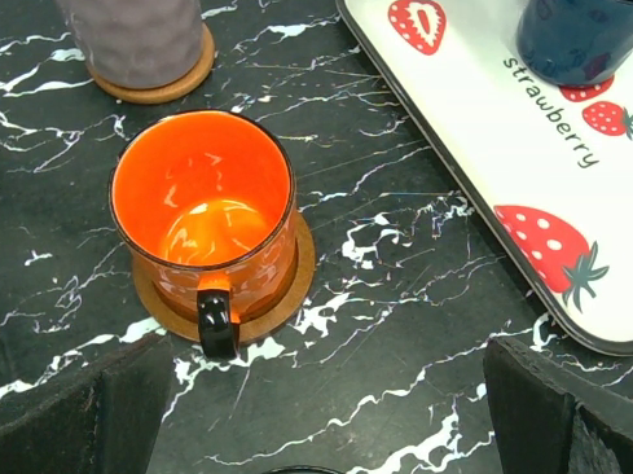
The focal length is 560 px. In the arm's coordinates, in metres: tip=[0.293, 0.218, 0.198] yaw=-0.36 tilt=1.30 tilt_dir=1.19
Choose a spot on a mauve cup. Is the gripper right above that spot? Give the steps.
Mauve cup: pixel (130, 4)
Going straight down, the gripper lands at: (310, 448)
Gap right in the picture ≈ -0.110 m
Gap up in the picture ≈ 0.229 m
Picture right, in the arm's axes = (cos(yaw), sin(yaw)) = (cos(-0.36), sin(-0.36)) = (0.936, -0.352)
Picture up, in the arm's axes = (-sin(yaw), cos(yaw)) = (0.352, 0.936)
Move = gap right × picture right + gap up × picture up = -0.110 × (0.936, -0.352) + 0.229 × (0.352, 0.936) = (-0.022, 0.253) m
Target = tip + move = (0.293, 0.218) + (-0.022, 0.253) = (0.271, 0.471) m
Length of the move = √((-0.022)² + 0.253²) = 0.254 m
Lined up (within 0.02 m)? 0.254 ≥ 0.02, so no
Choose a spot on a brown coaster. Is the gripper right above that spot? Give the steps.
Brown coaster: pixel (137, 95)
Going straight down, the gripper lands at: (310, 448)
Gap right in the picture ≈ -0.124 m
Gap up in the picture ≈ 0.230 m
Picture right, in the arm's axes = (cos(yaw), sin(yaw)) = (cos(-0.36), sin(-0.36)) = (0.936, -0.352)
Picture up, in the arm's axes = (-sin(yaw), cos(yaw)) = (0.352, 0.936)
Move = gap right × picture right + gap up × picture up = -0.124 × (0.936, -0.352) + 0.230 × (0.352, 0.936) = (-0.035, 0.259) m
Target = tip + move = (0.293, 0.218) + (-0.035, 0.259) = (0.258, 0.477) m
Length of the move = √((-0.035)² + 0.259²) = 0.261 m
Lined up (within 0.02 m)? 0.261 ≥ 0.02, so no
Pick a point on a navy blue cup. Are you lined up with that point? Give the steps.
Navy blue cup: pixel (594, 7)
Going straight down, the gripper lands at: (310, 448)
Gap right in the picture ≈ 0.173 m
Gap up in the picture ≈ 0.259 m
Picture right, in the arm's axes = (cos(yaw), sin(yaw)) = (cos(-0.36), sin(-0.36)) = (0.936, -0.352)
Picture up, in the arm's axes = (-sin(yaw), cos(yaw)) = (0.352, 0.936)
Move = gap right × picture right + gap up × picture up = 0.173 × (0.936, -0.352) + 0.259 × (0.352, 0.936) = (0.253, 0.182) m
Target = tip + move = (0.293, 0.218) + (0.253, 0.182) = (0.546, 0.400) m
Length of the move = √(0.253² + 0.182²) = 0.312 m
Lined up (within 0.02 m)? 0.312 ≥ 0.02, so no
